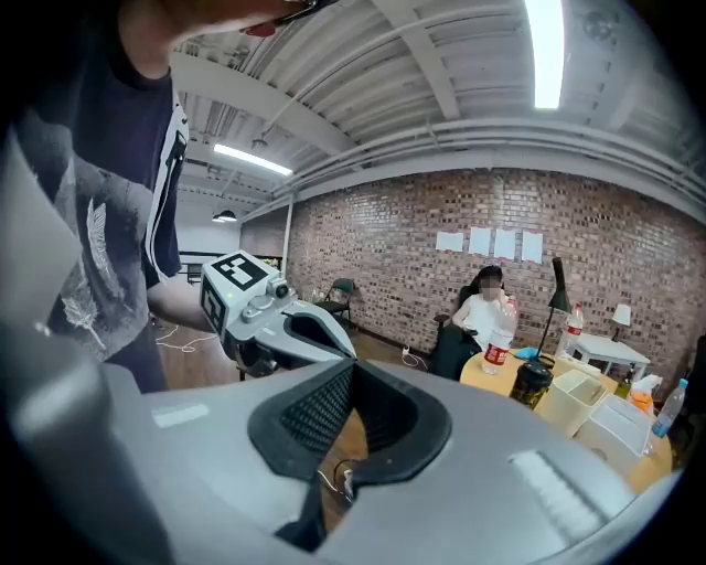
**For this image, determine the depth of the surface at [303, 152].**
8.3 feet.

**If I'm looking through this camera, how far away is the surface at [500, 279]?**
3.6 feet.

**Tell me if the surface at [338, 251] is nearer to the camera than 4 feet. Yes or no?**
No.

